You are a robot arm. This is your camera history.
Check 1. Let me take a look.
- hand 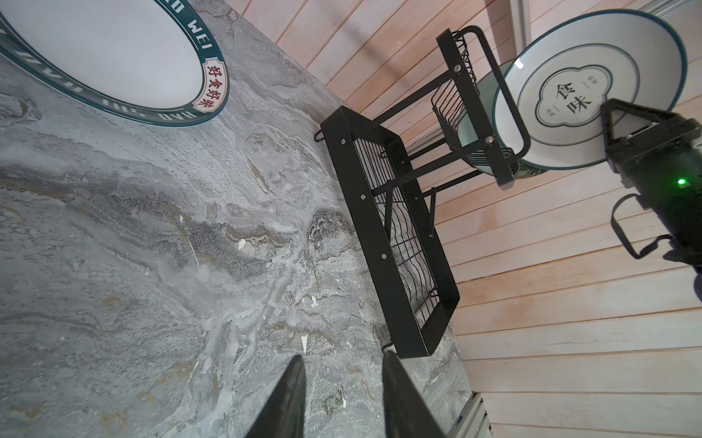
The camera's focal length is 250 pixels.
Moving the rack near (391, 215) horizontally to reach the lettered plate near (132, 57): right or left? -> left
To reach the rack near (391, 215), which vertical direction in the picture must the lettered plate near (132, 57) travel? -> down
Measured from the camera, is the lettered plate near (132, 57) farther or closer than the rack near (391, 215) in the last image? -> closer
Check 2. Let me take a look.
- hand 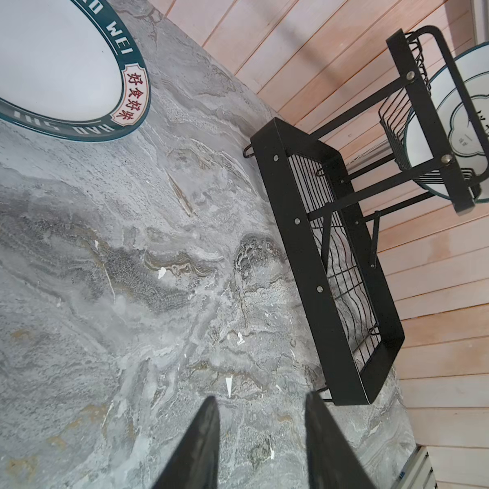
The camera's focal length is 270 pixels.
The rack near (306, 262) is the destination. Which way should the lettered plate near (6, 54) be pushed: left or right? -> right
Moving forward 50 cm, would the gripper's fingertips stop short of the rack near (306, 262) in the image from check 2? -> nope
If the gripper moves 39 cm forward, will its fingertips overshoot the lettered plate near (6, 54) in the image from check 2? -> yep
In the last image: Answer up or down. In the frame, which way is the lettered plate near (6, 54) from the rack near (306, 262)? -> up
